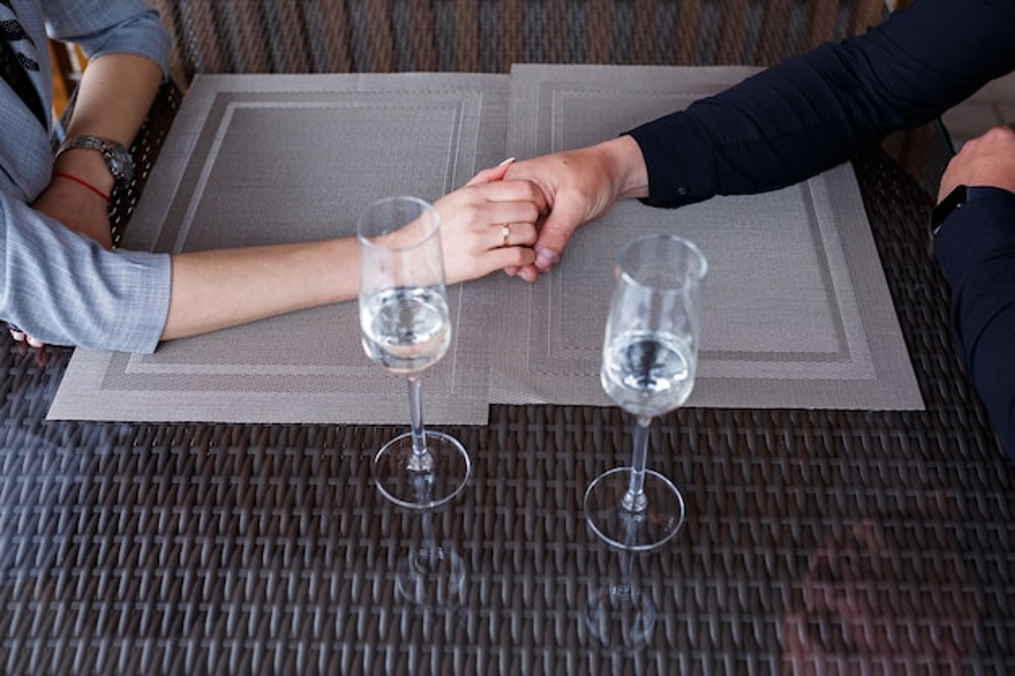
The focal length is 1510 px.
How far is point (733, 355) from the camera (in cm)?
108.2
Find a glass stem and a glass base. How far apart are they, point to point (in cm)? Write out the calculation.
Glass stem: at (638, 467), depth ≈ 97.6 cm
Glass base: at (629, 519), depth ≈ 98.4 cm
Difference across the image ≈ 3.5 cm
Depth difference = 98.4 − 97.6 = 0.8 cm
Straight-line distance = √(difference across the image² + depth difference²) = √(3.5² + 0.8²) = 3.6 cm
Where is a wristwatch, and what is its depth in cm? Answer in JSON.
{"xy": [107, 151], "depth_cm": 125.2}
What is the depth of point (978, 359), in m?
1.051
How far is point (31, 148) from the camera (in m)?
1.204
